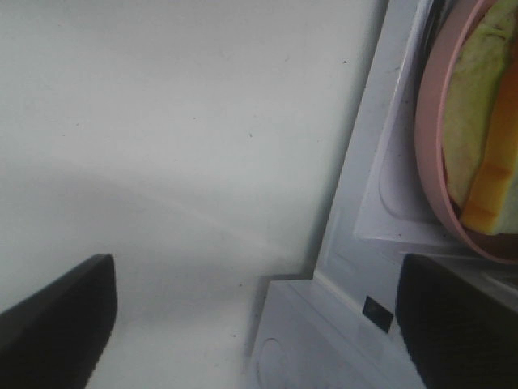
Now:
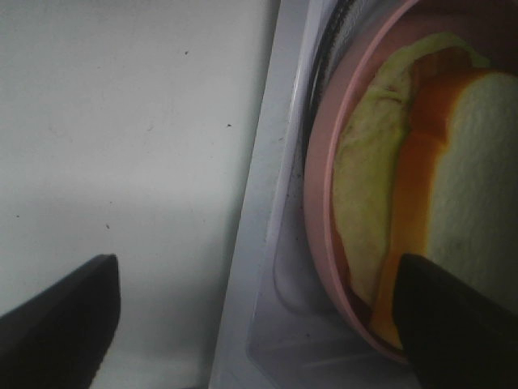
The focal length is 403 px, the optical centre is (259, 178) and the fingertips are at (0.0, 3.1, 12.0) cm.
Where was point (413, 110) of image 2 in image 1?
[515, 46]
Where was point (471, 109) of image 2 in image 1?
out of view
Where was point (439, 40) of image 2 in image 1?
out of view
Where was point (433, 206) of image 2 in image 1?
out of view
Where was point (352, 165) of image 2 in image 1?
[458, 90]
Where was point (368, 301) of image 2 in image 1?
[460, 202]
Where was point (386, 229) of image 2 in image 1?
[481, 146]
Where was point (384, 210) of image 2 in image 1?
[481, 129]
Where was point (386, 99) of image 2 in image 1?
[492, 35]
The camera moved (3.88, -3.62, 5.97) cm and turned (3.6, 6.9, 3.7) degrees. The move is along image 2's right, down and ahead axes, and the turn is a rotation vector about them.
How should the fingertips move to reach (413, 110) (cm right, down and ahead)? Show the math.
In image 1: (515, 46)
Lens distortion: small
Without the rotation = (515, 46) rotated by (-3.6, -6.9, -3.7) degrees = (440, 67)
Disparity in y = 67 - 110 = -43 px
Pixels from centre = 67 - 178 = -111 px
Depth = (focal length · move down - pixels from centre · move ahead) / disparity = (403 · (-3.62) - (-111) · 5.97) / (-43) = (-1458.86 - (-662.67)) / (-43) = -796.19 / (-43) = 18.5 cm
Right of the camera = (x - centre x) · depth / focal length = (413 - 259) · 18.5 / 403 = 7.1 cm
Down from the camera = (y - centre y) · depth / focal length = (110 - 178) · 18.5 / 403 = -3.1 cm
Offset = (right, down, depth) - fingertips = (7.1, -3.1, 18.5) - (0.0, 3.1, 12.0) = (7.1, -6.2, 6.5) cm
Between the fingers? no
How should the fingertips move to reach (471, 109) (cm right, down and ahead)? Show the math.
In image 1: out of view, so can't triangulate
Depth by eye ≈ 18.0 cm
Right of the camera = (x - centre x) · depth / focal length = (471 - 259) · 18.0 / 403 = 9.5 cm
Down from the camera = (y - centre y) · depth / focal length = (109 - 178) · 18.0 / 403 = -3.1 cm
Offset = (right, down, depth) - fingertips = (9.5, -3.1, 18.0) - (0.0, 3.1, 12.0) = (9.5, -6.2, 6.0) cm
Between the fingers? no
